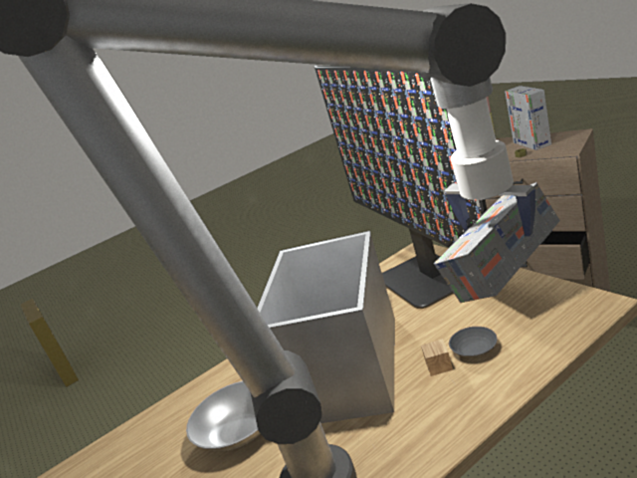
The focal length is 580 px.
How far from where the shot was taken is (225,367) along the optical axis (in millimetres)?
1312

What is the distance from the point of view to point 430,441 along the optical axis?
0.933 meters

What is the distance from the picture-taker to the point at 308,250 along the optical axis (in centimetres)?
123.0

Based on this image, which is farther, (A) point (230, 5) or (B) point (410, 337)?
(B) point (410, 337)

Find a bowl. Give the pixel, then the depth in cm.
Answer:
[473,342], 112.2 cm

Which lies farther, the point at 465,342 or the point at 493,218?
the point at 465,342

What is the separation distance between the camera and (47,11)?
575 millimetres

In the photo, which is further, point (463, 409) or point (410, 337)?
point (410, 337)

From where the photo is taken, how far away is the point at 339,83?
1.364 m

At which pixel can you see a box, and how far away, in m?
(495, 248), 0.781 m

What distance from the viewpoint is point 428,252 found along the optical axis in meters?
1.346

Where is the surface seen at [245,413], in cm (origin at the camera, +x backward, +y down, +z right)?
(-113.6, 34.3, -14.3)

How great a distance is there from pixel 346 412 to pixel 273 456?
5.86 inches

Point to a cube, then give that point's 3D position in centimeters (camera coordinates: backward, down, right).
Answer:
(437, 358), at (-106.0, 21.9, 21.9)

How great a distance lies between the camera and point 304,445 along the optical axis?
0.839 metres

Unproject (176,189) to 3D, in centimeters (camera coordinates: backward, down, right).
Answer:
(-69.6, -5.9, -17.0)

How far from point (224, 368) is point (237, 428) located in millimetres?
226

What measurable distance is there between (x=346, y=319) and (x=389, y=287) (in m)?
0.468

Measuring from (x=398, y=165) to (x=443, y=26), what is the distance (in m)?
0.605

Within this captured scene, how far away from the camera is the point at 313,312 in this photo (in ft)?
4.253

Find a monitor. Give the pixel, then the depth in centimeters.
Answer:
(399,165), 125.5 centimeters
